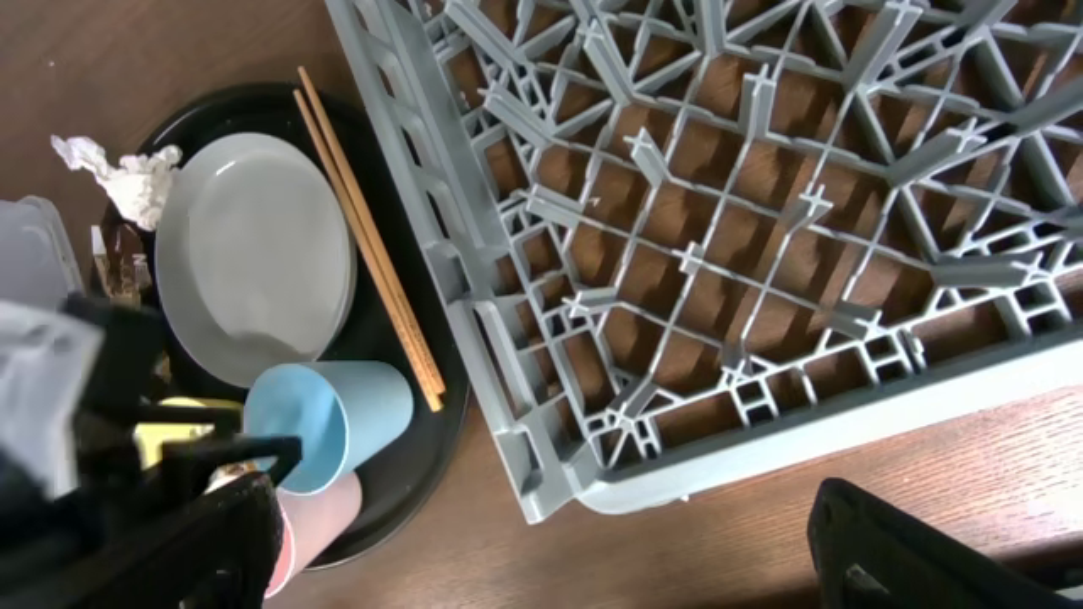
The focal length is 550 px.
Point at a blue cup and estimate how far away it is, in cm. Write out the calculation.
Position in the image: (335, 403)
Edges: (297, 364), (362, 461)
Apparent span = sqrt((362 - 297)**2 + (461 - 364)**2) = 117 px
True span ~ 6.8 cm
Depth = focal length * true span / apparent span = 550 * 6.8 / 117 = 32.0 cm
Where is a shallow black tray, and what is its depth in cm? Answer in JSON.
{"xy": [249, 109], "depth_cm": 41.0}
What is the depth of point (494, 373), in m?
0.259
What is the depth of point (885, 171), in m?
0.268
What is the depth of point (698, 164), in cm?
30.8
